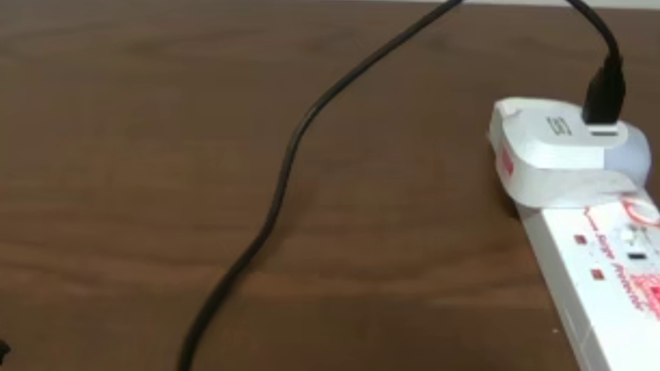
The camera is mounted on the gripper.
Operator: Say the depth of the spot at (378, 93). In centimetres, please.
Robot: About 48.1 cm from the camera.
Operator: From the camera's point of view, is the spot at (372, 249) or the spot at (55, 333) farther away?
Robot: Farther: the spot at (372, 249)
Operator: the depth at the spot at (11, 350) in centimetres?
Robot: Its depth is about 30.0 cm.
Operator: What's the distance between the spot at (354, 303) and the spot at (652, 231) in centimetres?
Robot: About 14.6 cm apart.
Operator: Estimate the camera's range to the spot at (652, 231). In centimetres, please.
Robot: Somewhere near 34.1 cm.
Operator: Please report the distance between the lens and the spot at (354, 303). In centimetres, please.
Robot: 33.0 cm.
Operator: I want to know how far the spot at (425, 369) is from the camera. In centimetres, please.
Robot: I'd estimate 30.3 cm.
